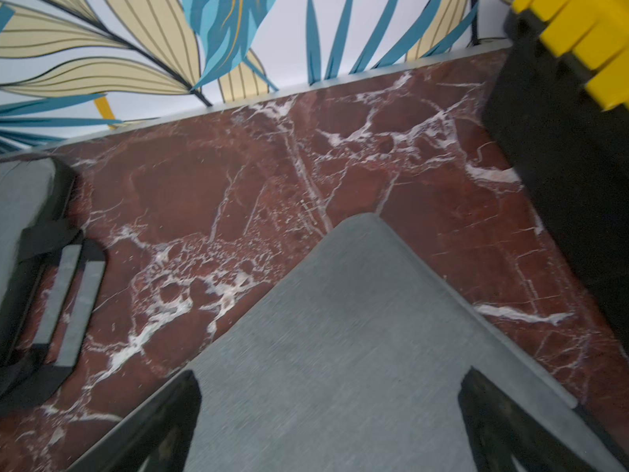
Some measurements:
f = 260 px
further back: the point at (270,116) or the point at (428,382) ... point at (270,116)
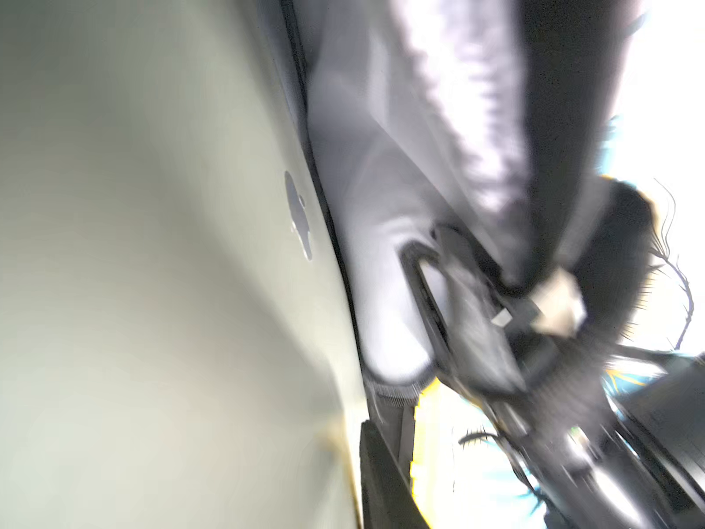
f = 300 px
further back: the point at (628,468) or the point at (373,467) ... point at (628,468)
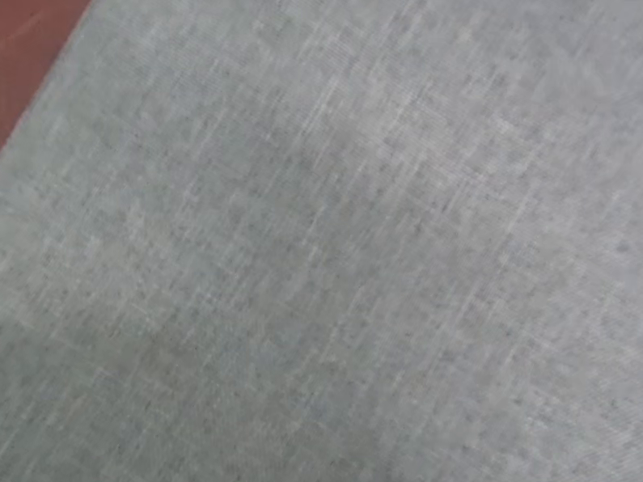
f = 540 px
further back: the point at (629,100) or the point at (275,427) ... point at (629,100)
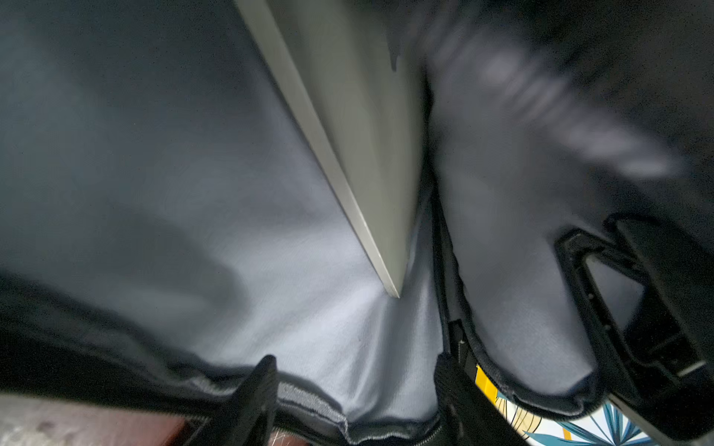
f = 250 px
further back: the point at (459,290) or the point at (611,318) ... point at (459,290)
